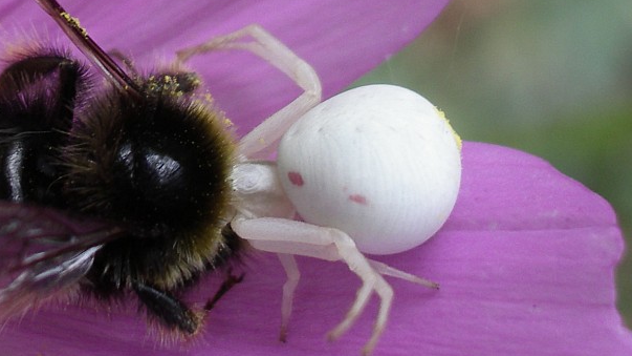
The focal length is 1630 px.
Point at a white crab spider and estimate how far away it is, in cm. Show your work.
Location: (342, 176)
Edges: (244, 28), (430, 287)
Apparent size = √((430 - 244)² + (287 - 28)²) = 319 px
True size ≈ 1.0 cm
Depth = focal length · true size / apparent size = 1630 · 1.0 / 319 = 5.1 cm
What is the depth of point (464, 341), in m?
0.06
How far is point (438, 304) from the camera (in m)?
0.06
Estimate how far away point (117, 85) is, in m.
0.05
